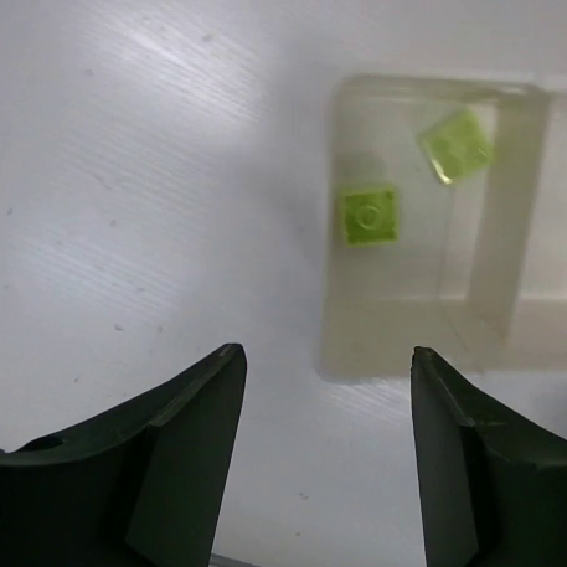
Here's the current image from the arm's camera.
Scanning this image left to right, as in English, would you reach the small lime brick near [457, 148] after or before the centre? After.
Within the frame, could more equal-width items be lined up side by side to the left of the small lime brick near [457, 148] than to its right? Yes.
